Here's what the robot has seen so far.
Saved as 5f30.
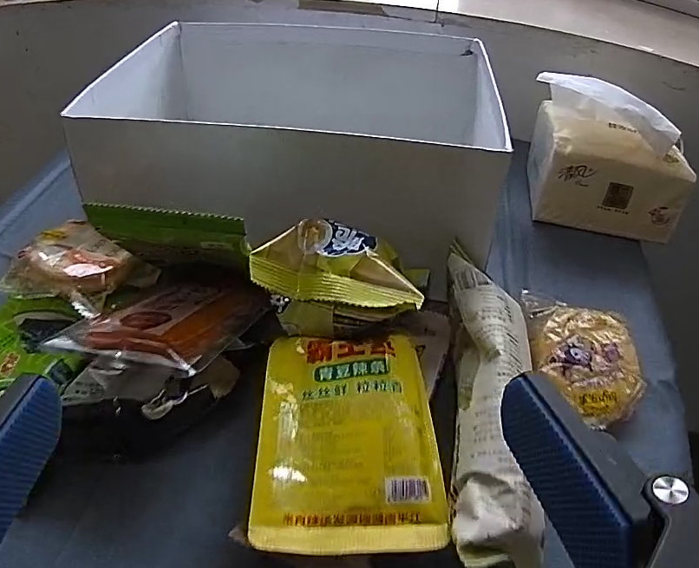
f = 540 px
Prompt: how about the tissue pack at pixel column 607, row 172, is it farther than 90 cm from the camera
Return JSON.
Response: {"value": false}

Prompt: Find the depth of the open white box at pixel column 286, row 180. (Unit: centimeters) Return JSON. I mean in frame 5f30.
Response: {"value_cm": 31.9}

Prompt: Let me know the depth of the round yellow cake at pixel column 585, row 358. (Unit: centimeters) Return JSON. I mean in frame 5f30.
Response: {"value_cm": 30.9}

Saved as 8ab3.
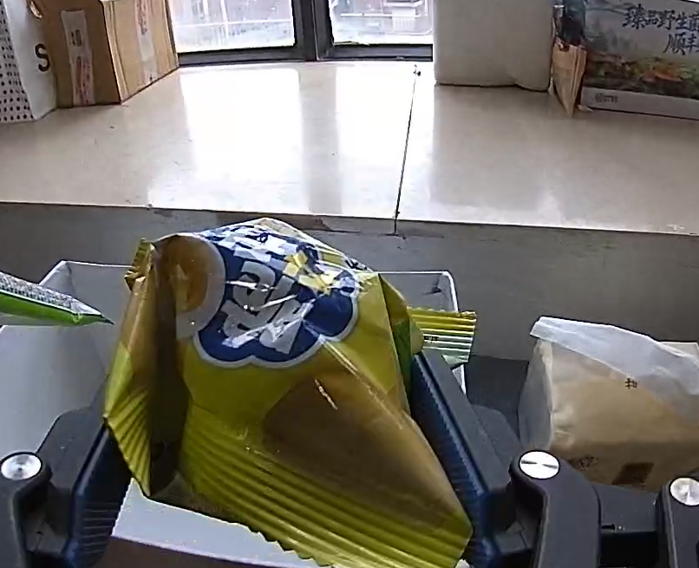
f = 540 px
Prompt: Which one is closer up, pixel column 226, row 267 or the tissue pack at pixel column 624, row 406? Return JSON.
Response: {"value": "pixel column 226, row 267"}

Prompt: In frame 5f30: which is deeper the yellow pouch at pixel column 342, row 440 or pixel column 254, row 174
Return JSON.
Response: {"value": "pixel column 254, row 174"}

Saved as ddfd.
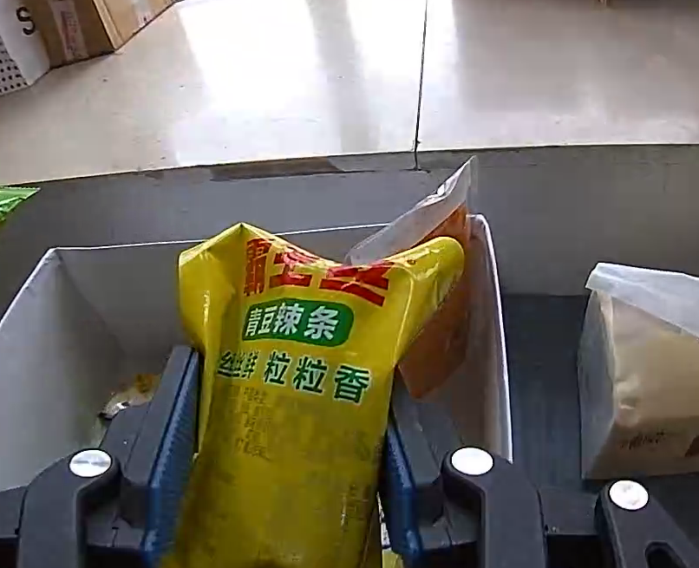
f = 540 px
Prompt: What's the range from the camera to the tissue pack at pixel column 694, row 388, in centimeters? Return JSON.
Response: {"value_cm": 22.5}

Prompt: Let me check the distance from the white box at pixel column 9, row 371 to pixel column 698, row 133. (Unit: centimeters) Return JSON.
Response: {"value_cm": 46.8}

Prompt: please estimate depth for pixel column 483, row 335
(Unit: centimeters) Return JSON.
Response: {"value_cm": 27.9}

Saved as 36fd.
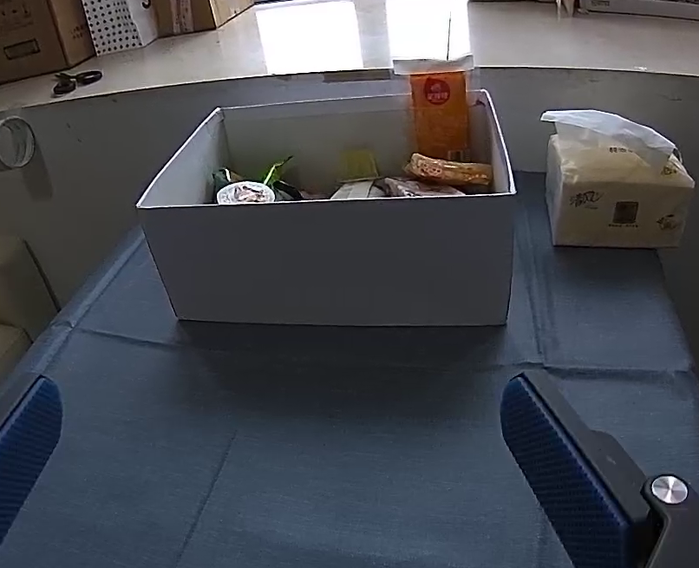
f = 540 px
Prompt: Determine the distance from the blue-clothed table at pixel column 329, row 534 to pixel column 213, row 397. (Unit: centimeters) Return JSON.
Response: {"value_cm": 14.7}

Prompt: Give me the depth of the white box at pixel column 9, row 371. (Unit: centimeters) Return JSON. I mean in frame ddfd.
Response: {"value_cm": 28.6}

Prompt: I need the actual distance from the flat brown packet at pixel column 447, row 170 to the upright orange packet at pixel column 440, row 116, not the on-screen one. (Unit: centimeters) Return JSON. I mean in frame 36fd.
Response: {"value_cm": 7.6}

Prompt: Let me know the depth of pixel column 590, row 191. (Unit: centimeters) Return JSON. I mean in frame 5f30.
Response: {"value_cm": 40.6}

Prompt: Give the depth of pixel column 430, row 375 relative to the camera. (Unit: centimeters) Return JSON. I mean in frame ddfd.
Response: {"value_cm": 31.7}

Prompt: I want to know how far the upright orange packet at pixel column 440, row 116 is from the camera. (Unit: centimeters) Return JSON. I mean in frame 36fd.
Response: {"value_cm": 50.6}

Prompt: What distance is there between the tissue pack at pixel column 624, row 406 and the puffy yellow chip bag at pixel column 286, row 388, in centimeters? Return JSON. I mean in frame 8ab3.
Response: {"value_cm": 27.6}

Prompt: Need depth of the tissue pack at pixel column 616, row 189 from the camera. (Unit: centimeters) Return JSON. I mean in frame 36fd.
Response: {"value_cm": 43.4}

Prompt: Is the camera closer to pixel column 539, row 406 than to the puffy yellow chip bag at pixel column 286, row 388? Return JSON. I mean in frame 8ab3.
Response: {"value": false}

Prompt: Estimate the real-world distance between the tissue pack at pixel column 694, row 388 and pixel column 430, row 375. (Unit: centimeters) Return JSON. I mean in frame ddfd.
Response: {"value_cm": 15.6}

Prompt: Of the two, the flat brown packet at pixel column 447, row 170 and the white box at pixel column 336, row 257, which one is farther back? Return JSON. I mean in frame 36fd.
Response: {"value": "flat brown packet"}

